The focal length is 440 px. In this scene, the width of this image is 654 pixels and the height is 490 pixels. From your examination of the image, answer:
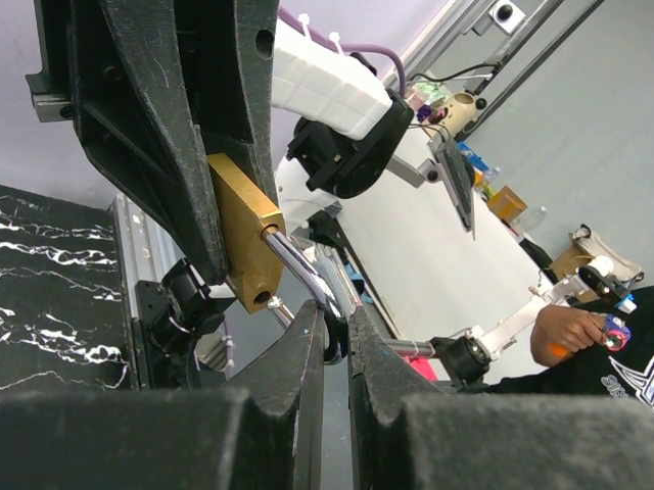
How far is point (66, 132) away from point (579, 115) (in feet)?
8.567

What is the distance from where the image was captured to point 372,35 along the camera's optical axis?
72.1 centimetres

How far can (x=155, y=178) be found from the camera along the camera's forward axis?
0.539ft

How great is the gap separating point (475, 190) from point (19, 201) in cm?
228.0

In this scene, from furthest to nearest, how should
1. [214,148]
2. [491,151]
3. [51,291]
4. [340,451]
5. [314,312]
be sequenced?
[491,151] > [340,451] > [51,291] > [214,148] > [314,312]

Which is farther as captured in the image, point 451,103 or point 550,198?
point 451,103

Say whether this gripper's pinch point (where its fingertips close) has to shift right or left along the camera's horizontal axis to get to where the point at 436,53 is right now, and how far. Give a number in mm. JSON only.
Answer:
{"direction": "right", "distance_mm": 186}

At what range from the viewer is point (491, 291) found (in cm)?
229.4

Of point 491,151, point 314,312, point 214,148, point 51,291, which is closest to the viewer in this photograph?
point 314,312

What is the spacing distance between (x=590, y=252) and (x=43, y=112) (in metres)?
2.439

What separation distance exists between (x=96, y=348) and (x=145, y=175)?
47.4 cm

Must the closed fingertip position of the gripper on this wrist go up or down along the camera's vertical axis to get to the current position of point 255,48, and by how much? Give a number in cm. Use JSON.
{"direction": "up", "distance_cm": 8.8}

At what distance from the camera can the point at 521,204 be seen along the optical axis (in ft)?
7.682

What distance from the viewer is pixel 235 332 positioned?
73.9 cm

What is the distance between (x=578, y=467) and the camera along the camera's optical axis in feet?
0.096

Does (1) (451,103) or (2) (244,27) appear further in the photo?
(1) (451,103)

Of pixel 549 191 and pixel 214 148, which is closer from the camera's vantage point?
pixel 214 148

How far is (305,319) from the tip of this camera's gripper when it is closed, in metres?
0.033

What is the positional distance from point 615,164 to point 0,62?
2599 mm

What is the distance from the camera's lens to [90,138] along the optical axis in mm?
172

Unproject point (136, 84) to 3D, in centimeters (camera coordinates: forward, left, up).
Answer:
(13.3, 5.7, 4.8)

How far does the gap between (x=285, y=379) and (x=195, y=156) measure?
3.69 inches

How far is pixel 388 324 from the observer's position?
2660mm

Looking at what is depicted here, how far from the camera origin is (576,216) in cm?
234.6

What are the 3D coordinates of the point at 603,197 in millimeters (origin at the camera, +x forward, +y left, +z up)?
(2285, -1469, 252)

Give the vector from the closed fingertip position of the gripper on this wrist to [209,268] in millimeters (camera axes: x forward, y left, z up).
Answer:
(9, 44, 11)

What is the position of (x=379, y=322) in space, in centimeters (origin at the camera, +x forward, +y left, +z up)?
(263.8, -31.8, -46.3)
